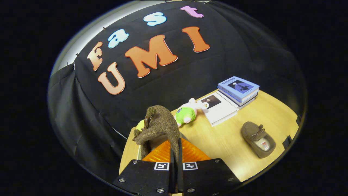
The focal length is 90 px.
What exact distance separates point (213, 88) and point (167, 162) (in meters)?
0.820

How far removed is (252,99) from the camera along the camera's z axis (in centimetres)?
38.2

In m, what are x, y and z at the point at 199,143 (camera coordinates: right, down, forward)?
(0.112, 0.231, 0.378)

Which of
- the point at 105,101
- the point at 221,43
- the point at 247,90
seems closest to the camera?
the point at 247,90

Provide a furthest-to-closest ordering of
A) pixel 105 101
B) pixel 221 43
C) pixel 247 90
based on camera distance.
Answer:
pixel 105 101, pixel 221 43, pixel 247 90

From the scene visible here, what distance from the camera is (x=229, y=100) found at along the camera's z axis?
472 mm

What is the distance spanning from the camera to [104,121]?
77.4cm

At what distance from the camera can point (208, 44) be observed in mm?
579

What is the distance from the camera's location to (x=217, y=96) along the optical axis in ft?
1.848

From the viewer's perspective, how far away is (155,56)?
0.614 m

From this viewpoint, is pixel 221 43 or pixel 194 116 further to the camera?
pixel 221 43

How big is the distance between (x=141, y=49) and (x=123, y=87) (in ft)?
1.347

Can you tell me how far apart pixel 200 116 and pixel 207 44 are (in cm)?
68.0

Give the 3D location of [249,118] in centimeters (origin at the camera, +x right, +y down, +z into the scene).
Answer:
(36.4, 10.0, 32.8)

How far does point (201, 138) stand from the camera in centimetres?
39.6

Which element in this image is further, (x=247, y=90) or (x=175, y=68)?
(x=175, y=68)

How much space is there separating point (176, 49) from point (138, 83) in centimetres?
45.7

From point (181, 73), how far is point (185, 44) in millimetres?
293

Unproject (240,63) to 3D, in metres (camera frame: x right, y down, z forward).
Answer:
(0.651, -0.446, 0.650)

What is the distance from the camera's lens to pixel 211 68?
0.689 m

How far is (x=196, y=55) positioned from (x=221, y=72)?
28.1cm

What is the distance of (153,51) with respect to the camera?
0.586 m

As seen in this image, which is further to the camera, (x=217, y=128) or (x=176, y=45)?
(x=176, y=45)
